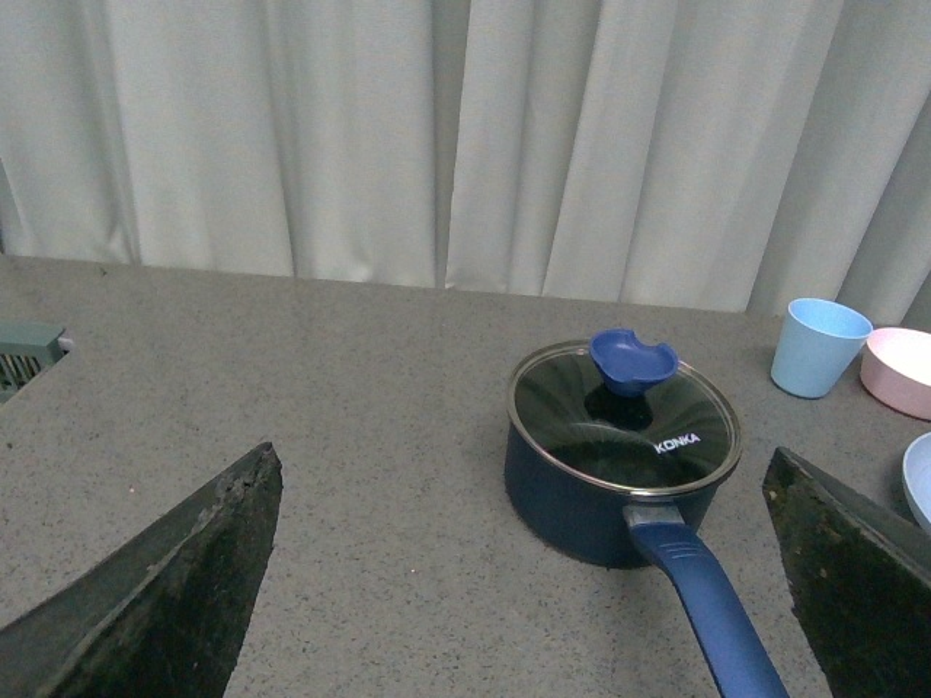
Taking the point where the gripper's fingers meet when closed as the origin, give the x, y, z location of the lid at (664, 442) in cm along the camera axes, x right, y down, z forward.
(11.9, 3.6, 27.4)
